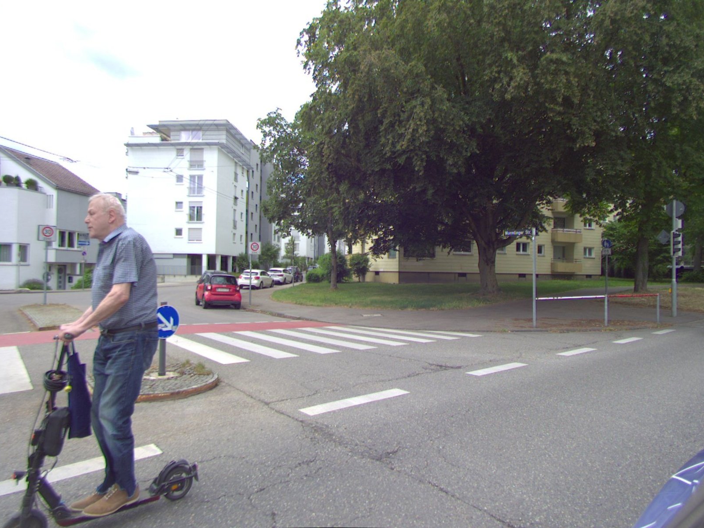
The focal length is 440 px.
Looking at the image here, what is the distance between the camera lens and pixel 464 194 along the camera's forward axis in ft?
63.2

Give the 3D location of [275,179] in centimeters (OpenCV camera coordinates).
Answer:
(-477, -508, 2696)

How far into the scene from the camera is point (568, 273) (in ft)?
134

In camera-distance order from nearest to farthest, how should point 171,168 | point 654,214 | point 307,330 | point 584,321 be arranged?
point 307,330, point 584,321, point 654,214, point 171,168

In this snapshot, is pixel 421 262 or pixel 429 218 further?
pixel 421 262

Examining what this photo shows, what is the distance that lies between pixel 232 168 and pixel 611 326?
46520 mm

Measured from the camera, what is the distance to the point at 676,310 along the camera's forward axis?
17521mm

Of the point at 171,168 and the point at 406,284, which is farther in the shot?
the point at 171,168

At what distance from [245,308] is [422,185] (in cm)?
929

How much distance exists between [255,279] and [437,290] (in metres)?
13.6

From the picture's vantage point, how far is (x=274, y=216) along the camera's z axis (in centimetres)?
2829

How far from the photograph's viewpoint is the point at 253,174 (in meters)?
61.2

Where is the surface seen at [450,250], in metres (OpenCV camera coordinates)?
(6.23, -0.84, 27.92)

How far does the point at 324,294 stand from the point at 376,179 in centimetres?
840

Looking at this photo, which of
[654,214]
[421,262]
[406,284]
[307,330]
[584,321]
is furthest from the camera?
[421,262]

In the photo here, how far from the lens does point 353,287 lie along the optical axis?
27890 millimetres

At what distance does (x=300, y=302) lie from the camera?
21.0 metres

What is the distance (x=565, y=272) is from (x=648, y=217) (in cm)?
1935

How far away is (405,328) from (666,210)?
16397mm

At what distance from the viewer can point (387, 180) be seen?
16590 mm

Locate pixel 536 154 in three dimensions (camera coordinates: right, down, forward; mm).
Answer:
(6485, -3723, 15605)

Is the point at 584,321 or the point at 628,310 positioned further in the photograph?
the point at 628,310

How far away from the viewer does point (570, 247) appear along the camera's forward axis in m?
41.9
